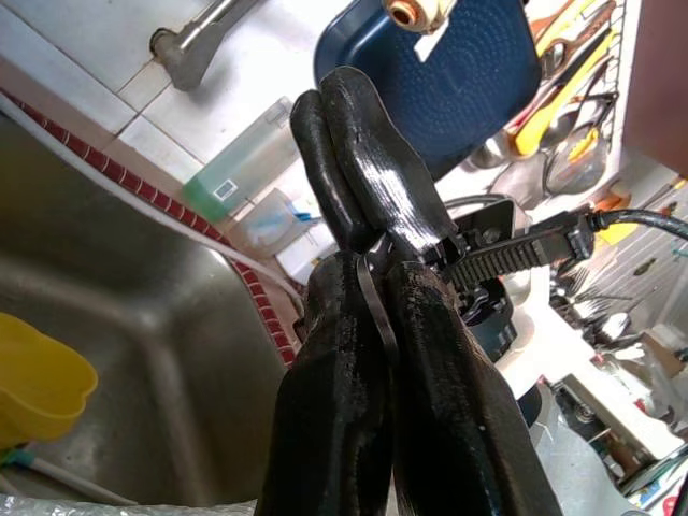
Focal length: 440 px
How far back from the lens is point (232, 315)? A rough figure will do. 51 centimeters
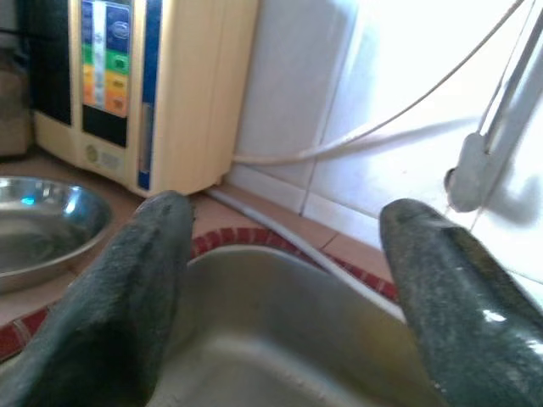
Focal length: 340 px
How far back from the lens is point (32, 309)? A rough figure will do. 22 centimeters
